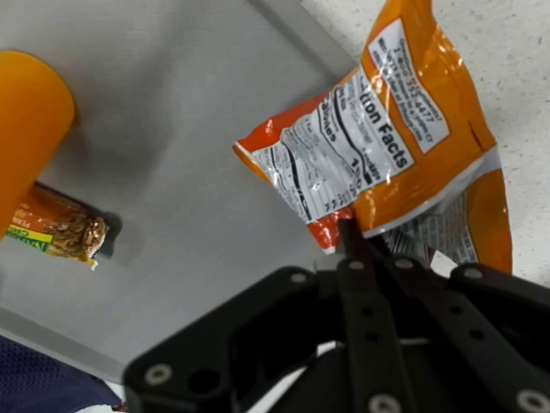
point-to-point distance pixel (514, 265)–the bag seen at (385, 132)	9.1 in.
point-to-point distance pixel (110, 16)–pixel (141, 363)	7.8 in.
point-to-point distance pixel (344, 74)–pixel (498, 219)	4.6 in.
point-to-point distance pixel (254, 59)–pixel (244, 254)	6.0 in.
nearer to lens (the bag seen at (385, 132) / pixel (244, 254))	The bag seen at (385, 132).
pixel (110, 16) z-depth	8.8 in.
